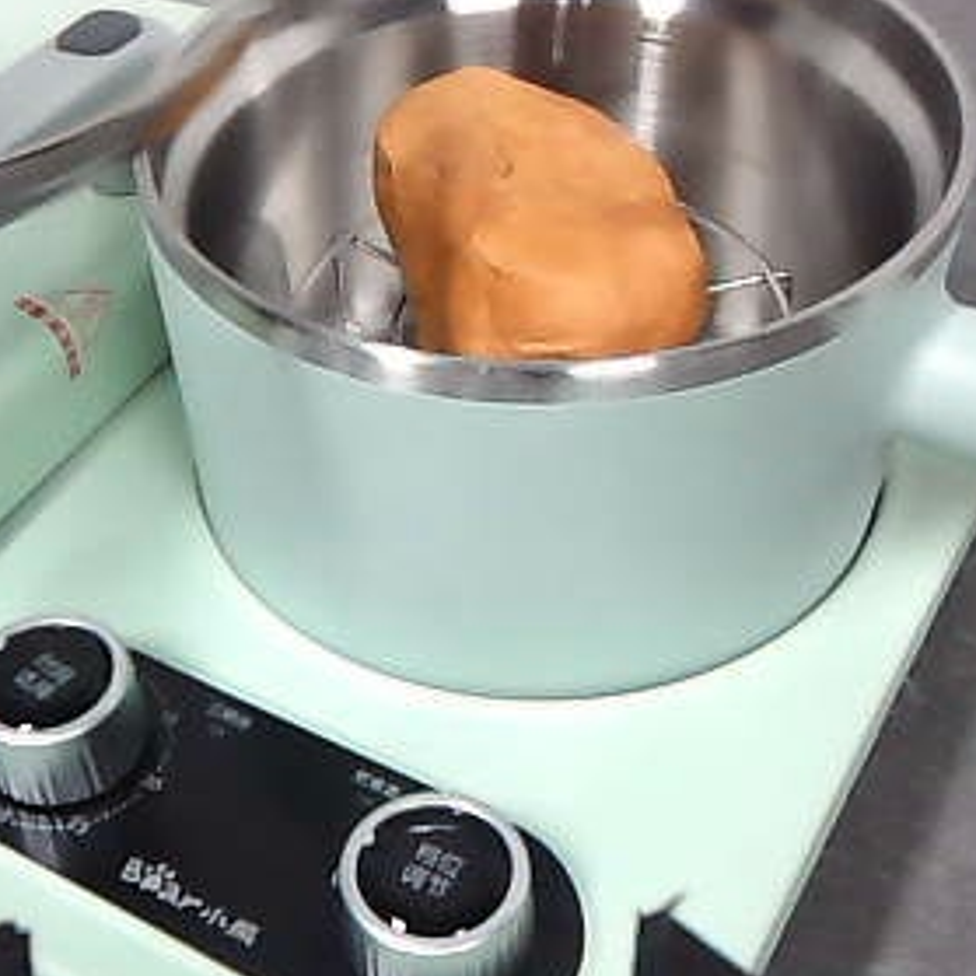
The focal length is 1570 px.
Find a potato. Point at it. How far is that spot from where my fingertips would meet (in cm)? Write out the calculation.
Where the fingertips would meet: pixel (334, 971), depth ≈ 12.3 cm
Potato: pixel (536, 218), depth ≈ 28.7 cm
Forward = object depth - fingertip depth = 28.7 - 12.3 = 16.4 cm
Right of the fingertips ≈ 3.8 cm
Down from the fingertips ≈ -9.8 cm
Total distance = √(forward² + right² + down²) = √(16.4² + 3.8² + (-9.8)²) = 19.5 cm
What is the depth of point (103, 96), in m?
0.352
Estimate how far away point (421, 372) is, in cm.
25.9
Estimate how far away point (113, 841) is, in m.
0.298
